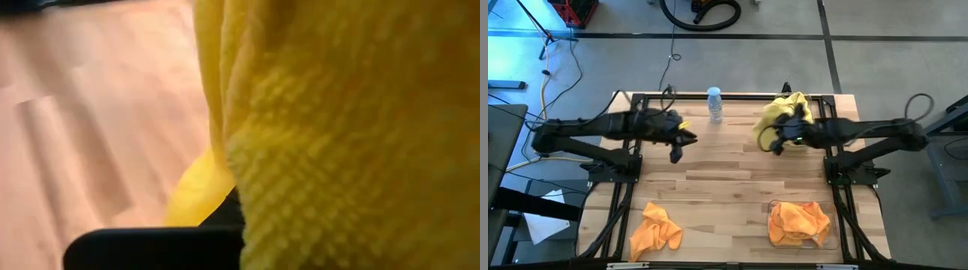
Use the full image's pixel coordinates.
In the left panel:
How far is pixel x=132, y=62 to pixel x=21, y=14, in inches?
Around 9.1 in.
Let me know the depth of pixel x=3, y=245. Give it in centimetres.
Around 27.1 cm.
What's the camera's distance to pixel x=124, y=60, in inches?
Around 17.9 in.
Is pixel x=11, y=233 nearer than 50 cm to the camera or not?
Yes.
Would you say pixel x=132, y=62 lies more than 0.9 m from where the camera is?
No.
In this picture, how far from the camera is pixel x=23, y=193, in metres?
Around 0.302 m.
